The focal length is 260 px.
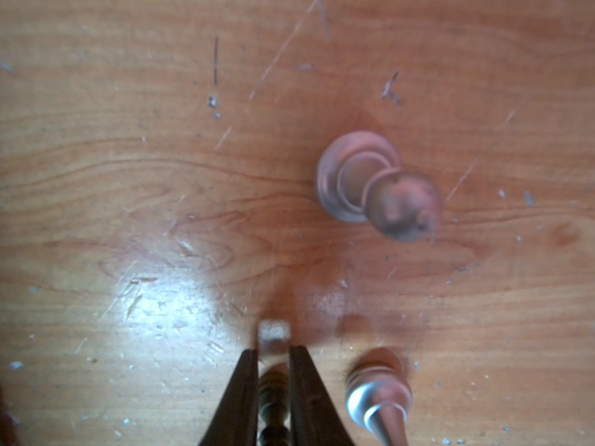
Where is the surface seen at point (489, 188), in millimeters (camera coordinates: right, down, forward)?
(62, -11, 91)

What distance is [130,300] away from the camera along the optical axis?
90 mm

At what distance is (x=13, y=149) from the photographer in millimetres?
70

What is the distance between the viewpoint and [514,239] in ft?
0.324

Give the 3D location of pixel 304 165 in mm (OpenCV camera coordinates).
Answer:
(2, -17, 82)

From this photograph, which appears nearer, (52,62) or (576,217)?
(52,62)

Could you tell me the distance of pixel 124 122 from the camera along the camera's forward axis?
7.2 centimetres

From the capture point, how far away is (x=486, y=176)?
90mm

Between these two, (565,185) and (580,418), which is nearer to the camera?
(565,185)

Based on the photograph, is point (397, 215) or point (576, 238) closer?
point (397, 215)

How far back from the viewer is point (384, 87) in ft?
0.255

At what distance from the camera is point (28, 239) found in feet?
0.260

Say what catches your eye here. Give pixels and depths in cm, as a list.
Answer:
- worktop (69, 187): 7.6 cm

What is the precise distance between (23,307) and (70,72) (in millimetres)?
79

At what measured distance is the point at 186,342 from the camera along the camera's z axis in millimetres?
98

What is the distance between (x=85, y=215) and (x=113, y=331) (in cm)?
4.3

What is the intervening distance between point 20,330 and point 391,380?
13.9 centimetres

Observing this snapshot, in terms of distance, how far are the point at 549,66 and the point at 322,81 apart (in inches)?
2.60
